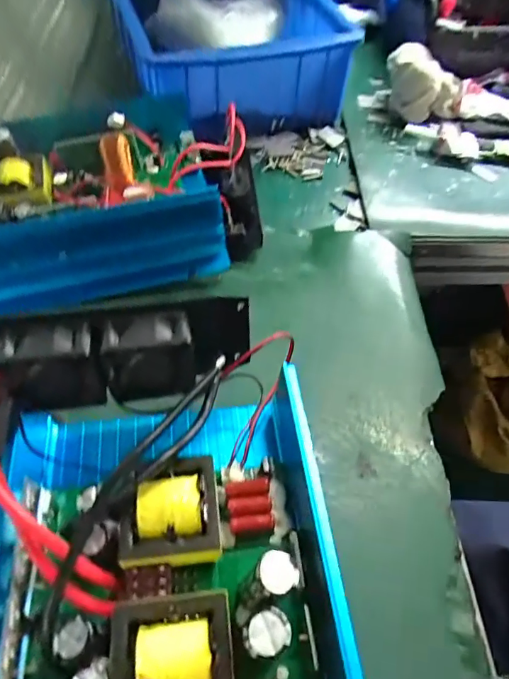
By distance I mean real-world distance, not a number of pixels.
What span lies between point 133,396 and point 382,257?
0.776 feet

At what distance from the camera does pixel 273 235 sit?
385 mm

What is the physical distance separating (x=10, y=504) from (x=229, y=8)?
45.4cm

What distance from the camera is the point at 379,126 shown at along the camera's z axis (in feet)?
1.587

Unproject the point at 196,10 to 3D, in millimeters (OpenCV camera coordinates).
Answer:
(-53, -302, 450)

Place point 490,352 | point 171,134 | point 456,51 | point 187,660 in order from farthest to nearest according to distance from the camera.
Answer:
point 490,352 → point 456,51 → point 171,134 → point 187,660

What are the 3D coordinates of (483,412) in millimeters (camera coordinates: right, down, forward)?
(463, 148, 925)

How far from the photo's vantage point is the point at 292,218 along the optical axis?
40.5cm

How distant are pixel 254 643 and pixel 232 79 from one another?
1.364ft

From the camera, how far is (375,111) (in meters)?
0.487

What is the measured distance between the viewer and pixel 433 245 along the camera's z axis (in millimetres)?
391

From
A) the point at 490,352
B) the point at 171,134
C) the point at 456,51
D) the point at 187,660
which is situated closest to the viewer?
the point at 187,660

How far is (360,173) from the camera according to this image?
419mm

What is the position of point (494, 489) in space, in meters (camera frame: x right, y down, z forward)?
(0.562, 0.352, 1.059)

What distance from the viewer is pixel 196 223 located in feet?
1.050

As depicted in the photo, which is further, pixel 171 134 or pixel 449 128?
pixel 449 128

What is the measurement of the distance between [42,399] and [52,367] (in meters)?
0.024

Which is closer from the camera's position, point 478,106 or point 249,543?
point 249,543

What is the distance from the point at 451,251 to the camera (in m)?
0.399

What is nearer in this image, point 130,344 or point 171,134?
point 130,344

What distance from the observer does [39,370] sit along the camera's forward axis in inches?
7.94

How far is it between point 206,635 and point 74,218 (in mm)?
255

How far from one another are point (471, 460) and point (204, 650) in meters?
1.030
